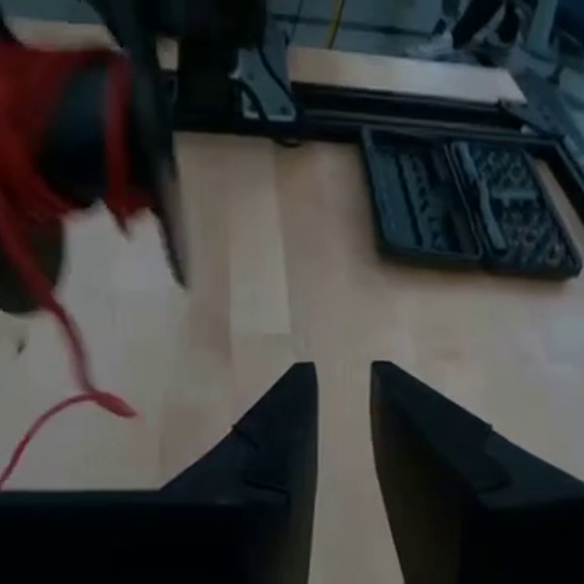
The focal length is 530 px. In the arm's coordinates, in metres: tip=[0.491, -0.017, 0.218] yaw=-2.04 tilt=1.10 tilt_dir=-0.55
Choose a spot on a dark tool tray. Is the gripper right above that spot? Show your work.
Dark tool tray: pixel (463, 208)
Spot straight below the gripper: below the picture
Error right in the picture ~ 0.167 m
Error up in the picture ~ 0.309 m
Picture right, in the arm's axes = (cos(yaw), sin(yaw)) = (cos(-2.04), sin(-2.04)) = (-0.452, -0.892)
Picture up, in the arm's axes = (-sin(yaw), cos(yaw)) = (0.892, -0.452)
Move = error right * picture right + error up * picture up = 0.167 * (-0.452, -0.892) + 0.309 * (0.892, -0.452) = (0.200, -0.289) m
Goal = tip + move = (0.491, -0.017) + (0.200, -0.289) = (0.691, -0.306) m
Length of the move = sqrt(0.200**2 + (-0.289)**2) = 0.351 m
Lined up (within 0.02 m)? 0.351 >= 0.02, so no
